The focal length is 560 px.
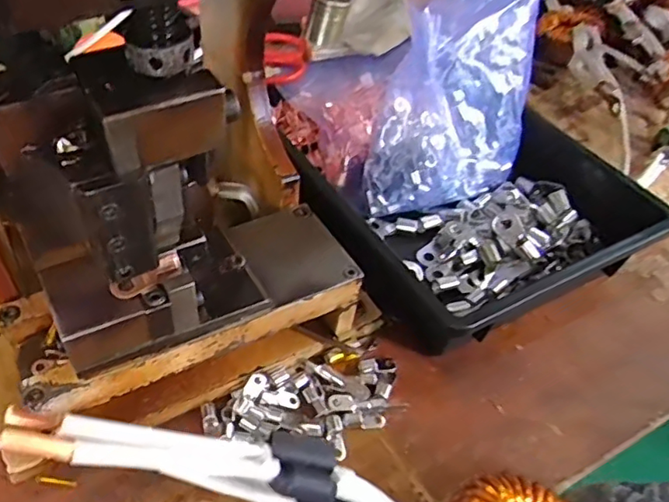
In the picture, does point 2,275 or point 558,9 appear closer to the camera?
point 2,275

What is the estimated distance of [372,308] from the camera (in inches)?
18.84

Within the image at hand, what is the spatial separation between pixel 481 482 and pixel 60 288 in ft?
0.852

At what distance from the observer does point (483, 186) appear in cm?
59.1

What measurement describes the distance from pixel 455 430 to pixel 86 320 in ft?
0.900

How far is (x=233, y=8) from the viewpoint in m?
0.420

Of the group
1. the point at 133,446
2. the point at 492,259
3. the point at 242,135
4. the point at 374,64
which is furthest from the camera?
the point at 374,64

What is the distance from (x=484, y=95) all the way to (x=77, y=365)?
421 mm

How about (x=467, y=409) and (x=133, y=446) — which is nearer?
(x=133, y=446)

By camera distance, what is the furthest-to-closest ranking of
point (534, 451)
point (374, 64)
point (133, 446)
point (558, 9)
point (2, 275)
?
point (558, 9) > point (374, 64) > point (534, 451) > point (2, 275) > point (133, 446)

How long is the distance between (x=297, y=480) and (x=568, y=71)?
68.7 centimetres

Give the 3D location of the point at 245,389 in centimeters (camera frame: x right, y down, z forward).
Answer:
(-6.8, 10.6, 41.3)

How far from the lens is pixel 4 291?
0.358 m

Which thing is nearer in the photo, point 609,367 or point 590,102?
point 609,367

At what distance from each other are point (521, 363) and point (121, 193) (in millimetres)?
365

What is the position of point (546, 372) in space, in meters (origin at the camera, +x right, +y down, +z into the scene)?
(0.169, 0.102, 0.482)

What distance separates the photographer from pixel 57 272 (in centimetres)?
32.2

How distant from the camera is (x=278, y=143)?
1.495ft

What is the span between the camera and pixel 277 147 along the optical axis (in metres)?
0.455

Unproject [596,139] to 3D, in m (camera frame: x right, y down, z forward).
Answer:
(0.283, -0.118, 0.700)

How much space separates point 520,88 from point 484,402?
0.948 ft

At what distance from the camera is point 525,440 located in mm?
429

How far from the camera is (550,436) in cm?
43.5
